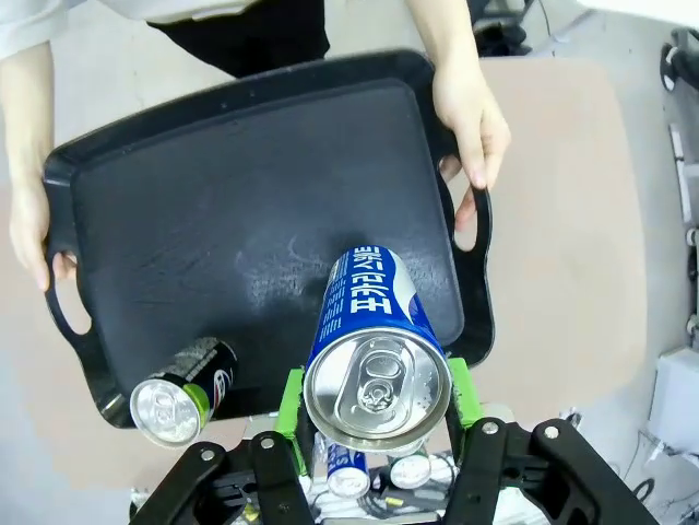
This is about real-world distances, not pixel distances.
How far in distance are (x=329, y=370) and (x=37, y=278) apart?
0.308 metres

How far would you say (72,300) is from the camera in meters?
0.527

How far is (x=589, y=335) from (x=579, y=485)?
0.601 metres

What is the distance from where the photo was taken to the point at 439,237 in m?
0.334

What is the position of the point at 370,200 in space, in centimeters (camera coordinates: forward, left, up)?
(32.8, -1.9, 5.6)

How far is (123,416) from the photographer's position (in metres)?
0.328

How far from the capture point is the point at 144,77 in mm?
1245

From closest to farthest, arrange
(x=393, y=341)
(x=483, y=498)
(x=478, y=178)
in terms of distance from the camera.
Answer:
(x=483, y=498), (x=393, y=341), (x=478, y=178)

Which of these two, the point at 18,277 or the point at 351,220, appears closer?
the point at 351,220

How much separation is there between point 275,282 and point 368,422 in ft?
0.697

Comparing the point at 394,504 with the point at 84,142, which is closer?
the point at 84,142

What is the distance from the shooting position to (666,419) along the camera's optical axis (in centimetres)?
150.6

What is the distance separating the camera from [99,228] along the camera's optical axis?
319 millimetres

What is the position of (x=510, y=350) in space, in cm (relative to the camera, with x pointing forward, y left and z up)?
(56.6, -24.9, -12.7)

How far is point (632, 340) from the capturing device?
1.911 ft

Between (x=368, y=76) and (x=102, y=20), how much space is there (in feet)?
5.391

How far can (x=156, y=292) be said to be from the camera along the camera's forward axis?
327mm

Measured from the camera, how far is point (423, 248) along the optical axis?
335mm

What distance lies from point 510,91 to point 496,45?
104.1 cm

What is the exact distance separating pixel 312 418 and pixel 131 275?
269 mm

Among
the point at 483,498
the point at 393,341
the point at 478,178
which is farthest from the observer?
the point at 478,178

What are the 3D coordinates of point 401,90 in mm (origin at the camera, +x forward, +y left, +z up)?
(318, -46, 154)
